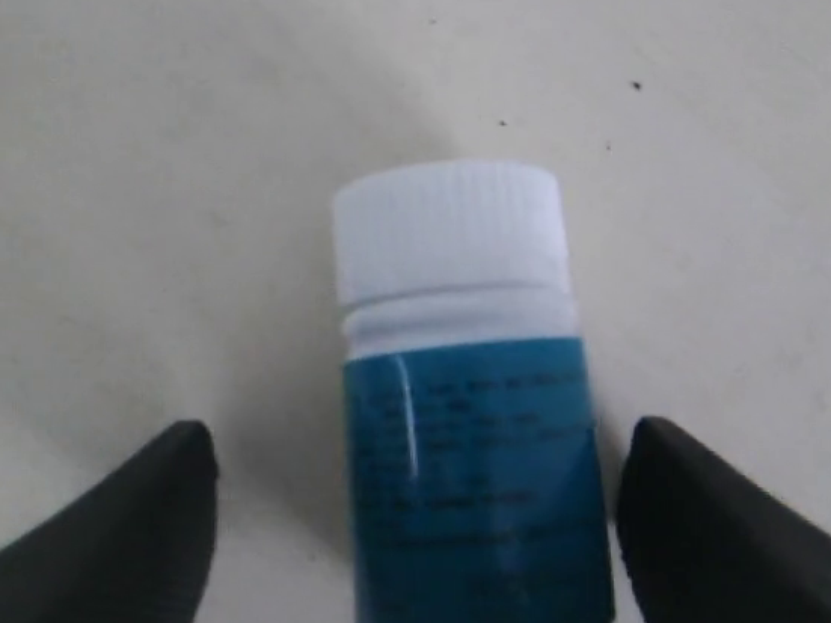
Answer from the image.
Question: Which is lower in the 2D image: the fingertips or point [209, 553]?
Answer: In the 2D image, point [209, 553] appears lower than the fingertips.

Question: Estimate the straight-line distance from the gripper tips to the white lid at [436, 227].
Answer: Looks like 41 mm.

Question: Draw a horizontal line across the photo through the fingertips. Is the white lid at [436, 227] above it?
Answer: Yes.

